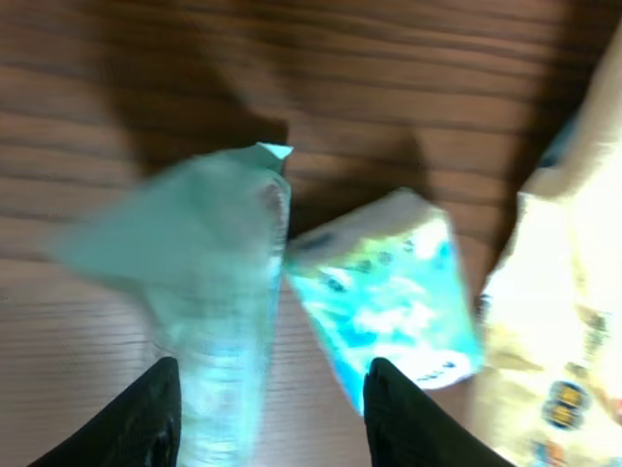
26 millimeters forward along the gripper axis — would that still leave it short of the snack bag at (578, 384)? Yes or no?
Answer:
yes
am i left of the packet at (373, 263)
Yes or no?
Answer:
yes
What's the image-vertical offset of the packet at (373, 263) from the gripper's line in the wrist camera, in millimeters?
Answer:
up: 8 millimeters
The gripper should point straight at the snack bag at (578, 384). How far must it move in each in-plane direction, in millimeters?
Answer:
right: 122 millimeters, down: 52 millimeters
